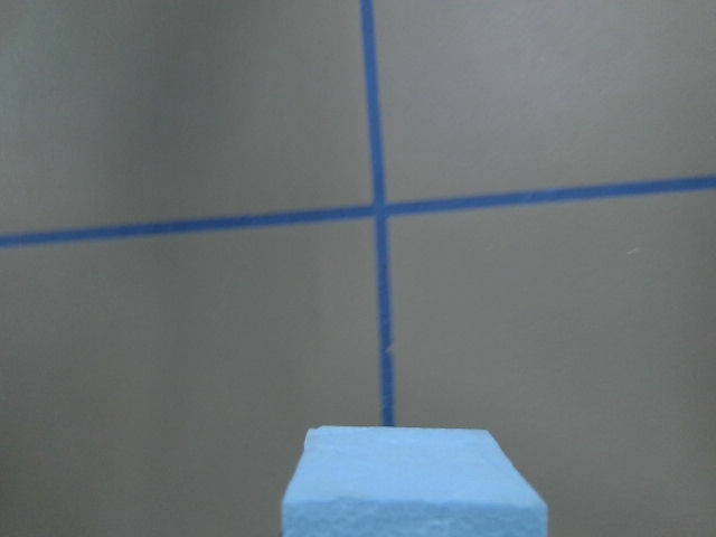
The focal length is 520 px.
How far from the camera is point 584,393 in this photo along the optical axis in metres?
0.396

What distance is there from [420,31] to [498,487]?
39.6 cm

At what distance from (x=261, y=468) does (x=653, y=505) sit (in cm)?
30.1

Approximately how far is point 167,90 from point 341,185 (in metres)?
0.175

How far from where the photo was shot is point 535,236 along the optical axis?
0.408 meters

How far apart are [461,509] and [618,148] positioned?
37.8cm

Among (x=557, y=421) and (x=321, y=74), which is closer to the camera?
(x=557, y=421)

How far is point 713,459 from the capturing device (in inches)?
15.16

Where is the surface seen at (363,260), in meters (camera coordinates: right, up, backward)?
(0.004, 0.005, -0.418)

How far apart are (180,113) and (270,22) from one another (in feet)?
0.358

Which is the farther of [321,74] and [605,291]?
[321,74]

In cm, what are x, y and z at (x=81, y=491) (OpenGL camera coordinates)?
(-22.8, -18.5, -42.3)

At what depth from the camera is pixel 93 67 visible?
45.3 cm

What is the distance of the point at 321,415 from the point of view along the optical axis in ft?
1.342

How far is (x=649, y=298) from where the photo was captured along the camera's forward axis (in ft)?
1.304

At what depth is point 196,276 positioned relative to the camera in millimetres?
430

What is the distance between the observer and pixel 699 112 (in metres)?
0.405

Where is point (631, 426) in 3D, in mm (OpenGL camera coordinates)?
(208, -122, -391)

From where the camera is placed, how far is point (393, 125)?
423 mm

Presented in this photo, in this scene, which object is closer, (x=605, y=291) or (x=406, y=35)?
(x=605, y=291)

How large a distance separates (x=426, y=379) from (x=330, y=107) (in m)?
0.235
